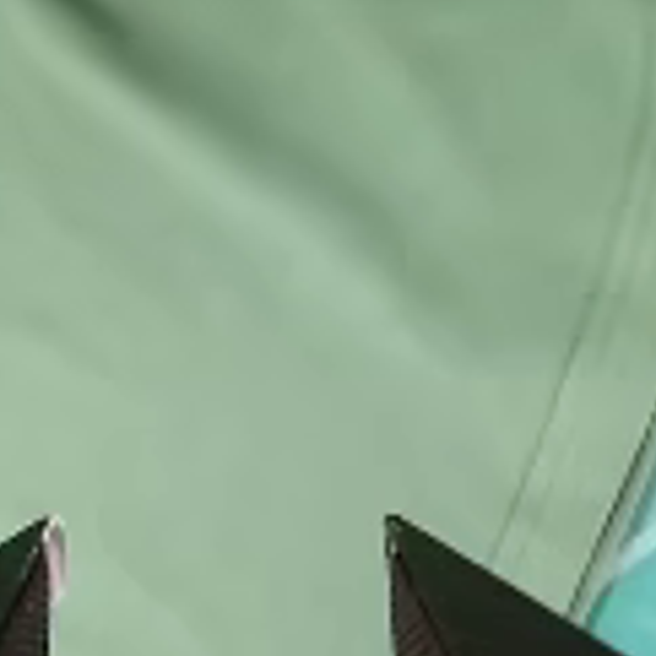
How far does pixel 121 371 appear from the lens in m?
0.353

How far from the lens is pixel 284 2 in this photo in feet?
1.017

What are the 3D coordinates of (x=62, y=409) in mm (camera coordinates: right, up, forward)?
(-79, -24, 363)

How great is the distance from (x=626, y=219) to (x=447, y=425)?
69 millimetres

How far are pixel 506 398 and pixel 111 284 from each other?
0.366 ft

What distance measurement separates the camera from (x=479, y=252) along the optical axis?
31.8 cm

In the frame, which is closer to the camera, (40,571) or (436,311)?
(40,571)

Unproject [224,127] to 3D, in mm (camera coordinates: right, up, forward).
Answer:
(-27, 52, 324)

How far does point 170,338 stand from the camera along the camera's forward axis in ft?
1.133

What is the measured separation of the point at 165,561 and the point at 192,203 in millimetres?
111

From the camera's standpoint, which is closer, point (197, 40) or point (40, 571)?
point (40, 571)

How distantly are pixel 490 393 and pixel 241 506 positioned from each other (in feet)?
0.262

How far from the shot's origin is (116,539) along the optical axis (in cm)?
37.2

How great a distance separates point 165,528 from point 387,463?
2.85 inches

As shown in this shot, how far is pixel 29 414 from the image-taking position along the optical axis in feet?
1.200

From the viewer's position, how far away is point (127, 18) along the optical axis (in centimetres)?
32.1

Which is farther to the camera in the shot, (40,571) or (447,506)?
(447,506)

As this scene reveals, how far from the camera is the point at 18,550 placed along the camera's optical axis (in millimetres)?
151

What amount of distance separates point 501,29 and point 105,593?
7.96 inches

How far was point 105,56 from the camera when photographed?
32.5 cm

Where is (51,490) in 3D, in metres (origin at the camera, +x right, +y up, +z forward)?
(-0.084, -0.050, 0.372)
